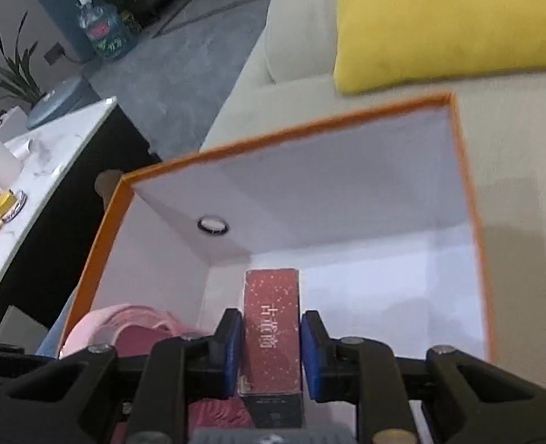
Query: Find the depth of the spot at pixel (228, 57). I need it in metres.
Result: 1.749 m
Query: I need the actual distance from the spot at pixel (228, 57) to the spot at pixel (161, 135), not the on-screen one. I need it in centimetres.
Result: 50.4 cm
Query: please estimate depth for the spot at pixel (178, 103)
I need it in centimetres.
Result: 165.6 cm
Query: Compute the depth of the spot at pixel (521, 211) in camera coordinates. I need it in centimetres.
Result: 24.6 cm
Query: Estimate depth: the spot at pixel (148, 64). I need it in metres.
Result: 2.190 m
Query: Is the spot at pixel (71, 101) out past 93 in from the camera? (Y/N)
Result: N
